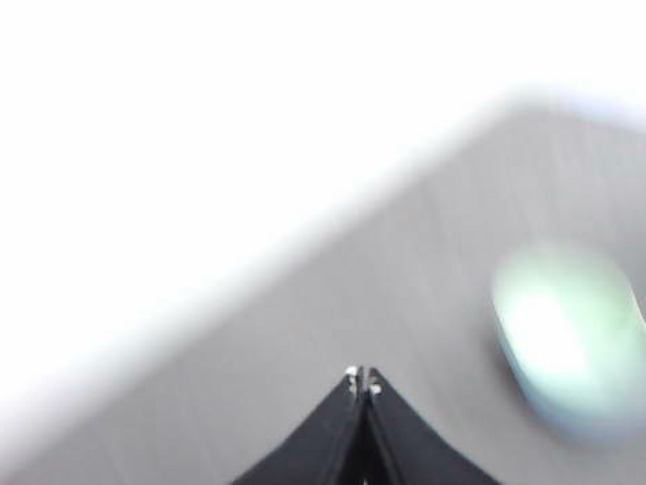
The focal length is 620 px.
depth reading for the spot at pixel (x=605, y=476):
57.4 cm
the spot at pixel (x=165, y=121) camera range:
79.7 cm
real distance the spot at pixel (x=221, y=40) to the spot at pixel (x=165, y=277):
32.2 cm
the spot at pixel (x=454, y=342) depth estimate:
76.6 cm
